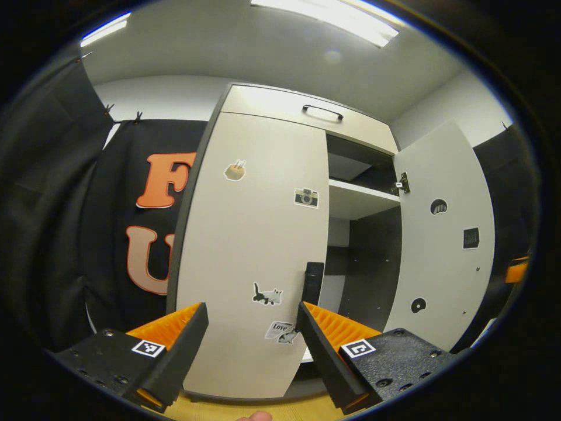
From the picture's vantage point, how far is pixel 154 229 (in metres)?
0.617

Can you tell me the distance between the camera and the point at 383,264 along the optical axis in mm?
454

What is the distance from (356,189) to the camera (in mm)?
398

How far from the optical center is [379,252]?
1.602 ft

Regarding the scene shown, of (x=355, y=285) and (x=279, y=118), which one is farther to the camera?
(x=355, y=285)

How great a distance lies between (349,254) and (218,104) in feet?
2.248

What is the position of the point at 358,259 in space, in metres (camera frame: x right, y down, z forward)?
(0.274, 0.189, 0.587)

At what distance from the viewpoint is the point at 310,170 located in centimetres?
37.0

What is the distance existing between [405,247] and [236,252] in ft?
1.301

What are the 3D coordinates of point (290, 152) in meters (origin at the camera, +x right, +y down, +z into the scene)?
(0.024, -0.136, 0.370)

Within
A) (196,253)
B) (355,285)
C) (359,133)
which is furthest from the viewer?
(355,285)

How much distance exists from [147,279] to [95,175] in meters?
0.566

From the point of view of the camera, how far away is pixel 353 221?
673 mm

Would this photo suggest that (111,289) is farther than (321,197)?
Yes

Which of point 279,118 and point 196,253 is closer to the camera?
point 196,253

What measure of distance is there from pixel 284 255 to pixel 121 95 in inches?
80.67

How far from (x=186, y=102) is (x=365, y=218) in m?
1.440

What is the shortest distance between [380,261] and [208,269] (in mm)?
460

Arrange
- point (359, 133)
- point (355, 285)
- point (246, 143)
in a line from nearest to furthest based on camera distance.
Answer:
point (246, 143) < point (359, 133) < point (355, 285)

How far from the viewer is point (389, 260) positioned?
43.5 cm

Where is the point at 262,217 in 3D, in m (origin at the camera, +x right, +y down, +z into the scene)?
(-0.031, 0.013, 0.319)

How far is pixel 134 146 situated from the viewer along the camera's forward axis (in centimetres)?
64.5

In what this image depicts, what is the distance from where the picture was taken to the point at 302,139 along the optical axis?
389 mm
